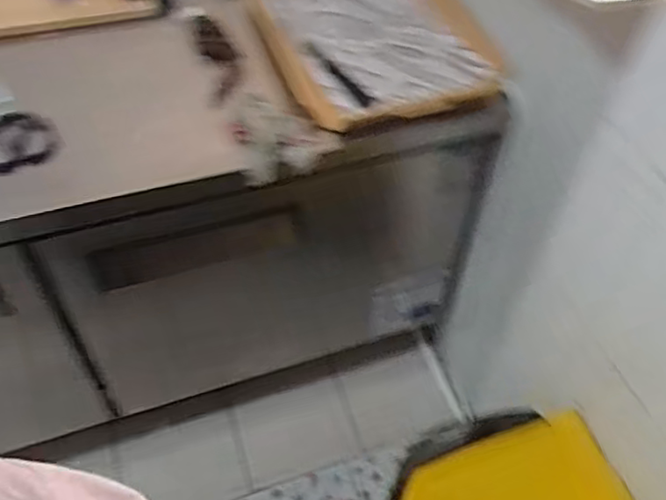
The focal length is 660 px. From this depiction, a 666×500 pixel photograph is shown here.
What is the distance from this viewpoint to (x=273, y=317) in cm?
121.3

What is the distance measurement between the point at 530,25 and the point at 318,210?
0.427m

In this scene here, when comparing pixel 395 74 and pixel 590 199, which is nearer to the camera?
pixel 590 199

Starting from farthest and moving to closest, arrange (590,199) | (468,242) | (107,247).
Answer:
(468,242) → (107,247) → (590,199)

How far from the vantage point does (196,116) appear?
2.954 ft

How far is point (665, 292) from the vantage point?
784 millimetres

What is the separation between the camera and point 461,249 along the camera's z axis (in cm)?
123.9

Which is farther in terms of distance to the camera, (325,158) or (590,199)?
(325,158)

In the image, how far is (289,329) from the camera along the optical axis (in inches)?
49.70

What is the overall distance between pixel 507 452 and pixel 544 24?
0.629 meters

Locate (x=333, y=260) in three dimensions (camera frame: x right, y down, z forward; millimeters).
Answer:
(2, 18, 1145)

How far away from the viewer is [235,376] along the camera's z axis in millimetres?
1308

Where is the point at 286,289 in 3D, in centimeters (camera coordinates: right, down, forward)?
(-8.1, 6.9, 116.0)

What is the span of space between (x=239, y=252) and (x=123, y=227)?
19.6cm

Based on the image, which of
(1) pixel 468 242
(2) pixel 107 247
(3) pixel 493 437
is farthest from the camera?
(1) pixel 468 242

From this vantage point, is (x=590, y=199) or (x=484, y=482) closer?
(x=590, y=199)

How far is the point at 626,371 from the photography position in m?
0.882

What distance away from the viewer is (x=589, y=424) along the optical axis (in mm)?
953

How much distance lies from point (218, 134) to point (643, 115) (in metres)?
0.527

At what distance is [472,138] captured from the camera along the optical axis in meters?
0.992

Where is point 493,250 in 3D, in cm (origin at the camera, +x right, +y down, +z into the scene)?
(27.7, 0.0, 112.4)

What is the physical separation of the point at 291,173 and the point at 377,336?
0.573m

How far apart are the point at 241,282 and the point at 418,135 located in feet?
1.239
